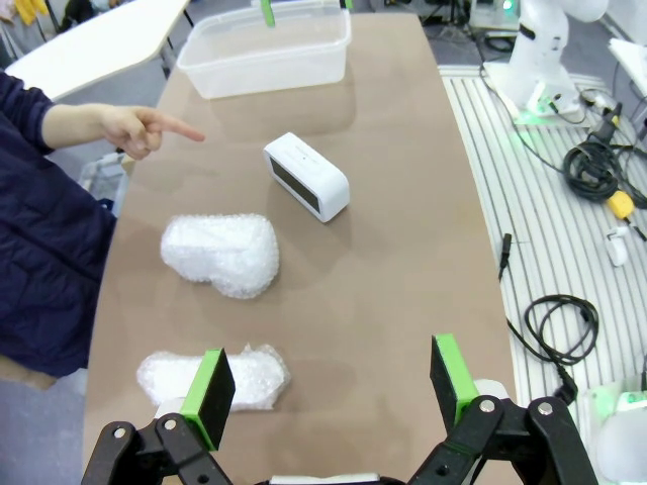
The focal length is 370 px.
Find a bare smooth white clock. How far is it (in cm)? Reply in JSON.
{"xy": [305, 176], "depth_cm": 47.4}
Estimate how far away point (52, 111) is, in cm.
48.4
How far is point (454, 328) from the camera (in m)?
0.437
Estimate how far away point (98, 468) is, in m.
0.069
